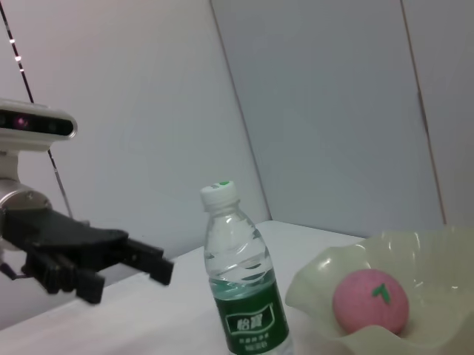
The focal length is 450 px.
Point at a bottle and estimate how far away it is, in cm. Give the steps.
Position in the image: (241, 281)
Opposite edges: (209, 280), (271, 264)
Apparent size = sqrt((271 - 209)**2 + (280 - 264)**2) = 64 px
Physical size ~ 5.8 cm
Distance from the camera = focal length * physical size / apparent size = 450 * 5.8 / 64 = 40.8 cm
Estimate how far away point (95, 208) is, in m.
0.797
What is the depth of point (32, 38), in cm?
75.4
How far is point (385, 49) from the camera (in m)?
0.546
